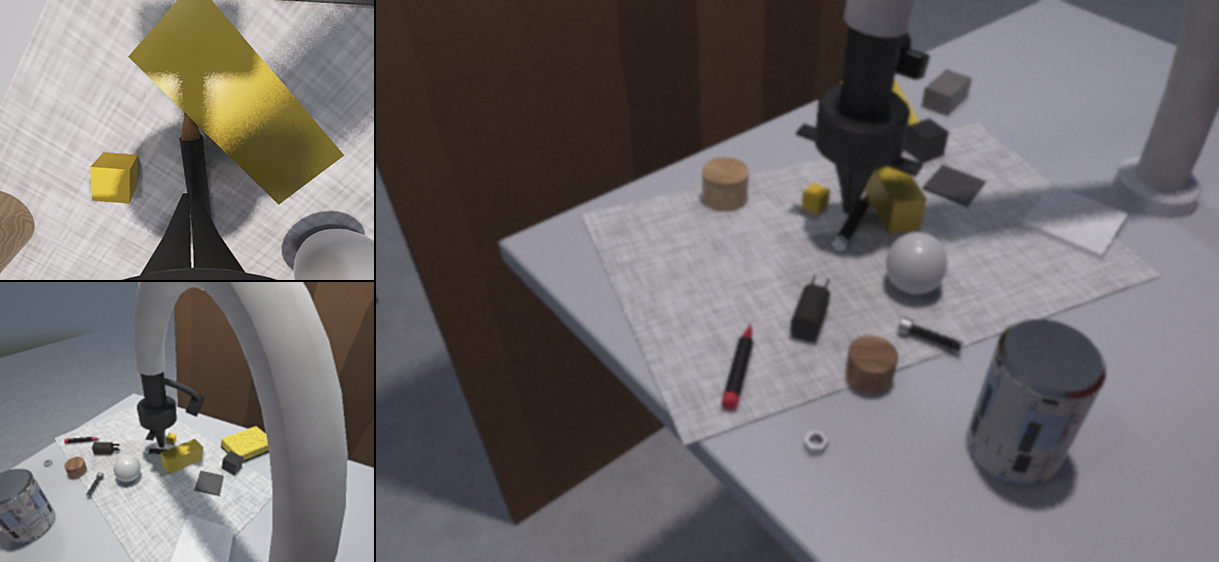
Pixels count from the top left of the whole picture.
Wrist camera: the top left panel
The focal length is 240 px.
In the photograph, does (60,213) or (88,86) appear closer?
(88,86)

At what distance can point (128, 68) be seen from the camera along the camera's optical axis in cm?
13.1

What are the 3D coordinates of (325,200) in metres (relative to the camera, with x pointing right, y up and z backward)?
(0.090, -0.039, -0.156)

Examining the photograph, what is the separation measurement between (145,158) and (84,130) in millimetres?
39

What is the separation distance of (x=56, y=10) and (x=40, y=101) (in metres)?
0.049

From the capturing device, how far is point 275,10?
121 mm

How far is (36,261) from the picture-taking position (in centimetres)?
17.6

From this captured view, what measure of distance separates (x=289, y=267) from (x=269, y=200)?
2.36 inches

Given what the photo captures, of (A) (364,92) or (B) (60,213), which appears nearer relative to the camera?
(A) (364,92)

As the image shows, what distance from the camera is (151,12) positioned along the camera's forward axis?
0.122 meters

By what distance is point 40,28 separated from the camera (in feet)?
0.411

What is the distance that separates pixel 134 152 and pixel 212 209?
63mm

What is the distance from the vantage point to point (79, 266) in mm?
177

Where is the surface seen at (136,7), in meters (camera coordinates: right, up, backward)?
(-0.026, 0.067, -0.122)

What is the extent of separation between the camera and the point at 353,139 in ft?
0.469

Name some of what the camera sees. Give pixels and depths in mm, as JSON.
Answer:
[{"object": "marker", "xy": [194, 162], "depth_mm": 134}, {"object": "block", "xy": [114, 177], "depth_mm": 129}]

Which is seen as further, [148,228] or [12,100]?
[148,228]

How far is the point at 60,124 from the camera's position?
0.142m
